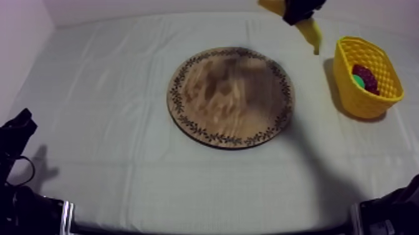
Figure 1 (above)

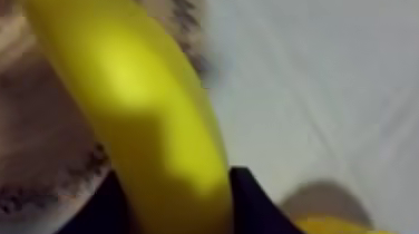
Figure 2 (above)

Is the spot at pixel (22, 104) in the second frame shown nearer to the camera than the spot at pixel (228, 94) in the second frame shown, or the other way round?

spot at pixel (22, 104) in the second frame shown

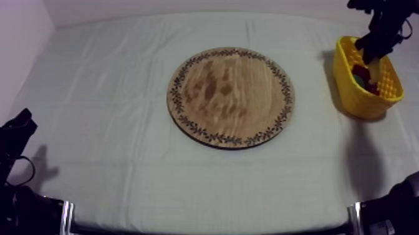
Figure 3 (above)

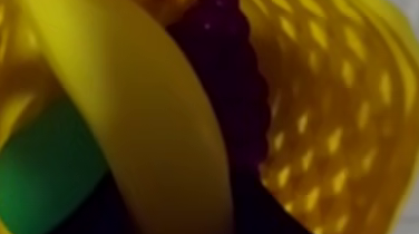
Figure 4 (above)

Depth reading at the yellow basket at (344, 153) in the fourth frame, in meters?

0.185

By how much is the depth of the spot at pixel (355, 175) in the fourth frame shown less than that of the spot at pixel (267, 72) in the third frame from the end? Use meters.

0.186

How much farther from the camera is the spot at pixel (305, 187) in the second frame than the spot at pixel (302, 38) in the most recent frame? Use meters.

0.205

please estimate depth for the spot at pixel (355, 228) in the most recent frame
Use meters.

0.173

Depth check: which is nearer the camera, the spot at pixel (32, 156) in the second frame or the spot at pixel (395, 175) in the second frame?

spot at pixel (32, 156) in the second frame

